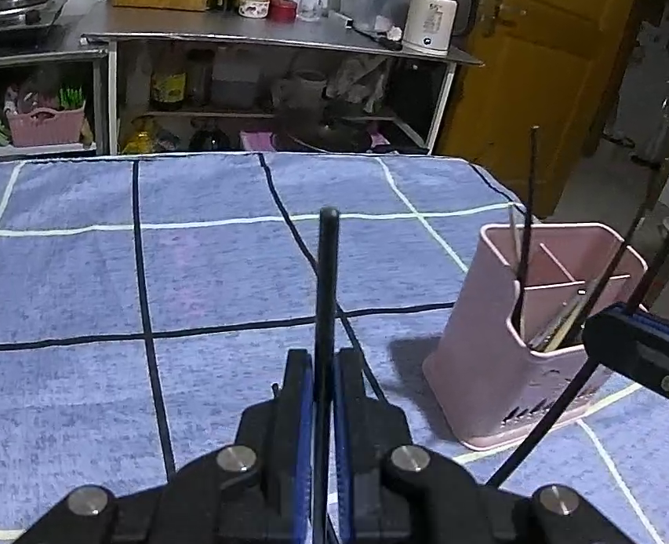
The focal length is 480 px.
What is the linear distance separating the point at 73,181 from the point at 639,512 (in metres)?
0.661

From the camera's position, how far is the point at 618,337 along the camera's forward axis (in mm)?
142

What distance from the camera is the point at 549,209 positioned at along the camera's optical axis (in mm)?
2178

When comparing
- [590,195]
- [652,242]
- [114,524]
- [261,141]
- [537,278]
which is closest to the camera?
[114,524]

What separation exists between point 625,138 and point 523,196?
2.093 metres

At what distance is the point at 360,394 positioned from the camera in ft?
0.326

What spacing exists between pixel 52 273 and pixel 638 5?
3.835 m

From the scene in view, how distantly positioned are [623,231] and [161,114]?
2345 millimetres

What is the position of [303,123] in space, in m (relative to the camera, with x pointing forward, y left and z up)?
(1.514, 0.098, 0.480)

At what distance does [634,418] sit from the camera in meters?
0.378

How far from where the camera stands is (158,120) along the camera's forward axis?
148.3 cm

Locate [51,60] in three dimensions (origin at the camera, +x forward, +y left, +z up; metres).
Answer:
(0.922, 0.673, 0.491)

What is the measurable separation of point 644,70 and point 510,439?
387.0 cm

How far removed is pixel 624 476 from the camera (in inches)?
12.96

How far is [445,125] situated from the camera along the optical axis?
1.654m

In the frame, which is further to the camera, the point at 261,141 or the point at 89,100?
the point at 261,141

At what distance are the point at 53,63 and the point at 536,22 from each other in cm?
156.3

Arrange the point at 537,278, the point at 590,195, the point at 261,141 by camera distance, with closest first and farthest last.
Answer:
the point at 537,278 → the point at 261,141 → the point at 590,195

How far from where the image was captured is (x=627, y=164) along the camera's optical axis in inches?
128.80

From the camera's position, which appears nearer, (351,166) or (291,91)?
(351,166)

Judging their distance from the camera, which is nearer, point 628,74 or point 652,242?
point 652,242

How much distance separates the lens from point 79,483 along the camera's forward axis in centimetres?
25.6

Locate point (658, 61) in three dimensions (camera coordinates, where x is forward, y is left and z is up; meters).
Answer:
(2.965, -2.634, 1.626)
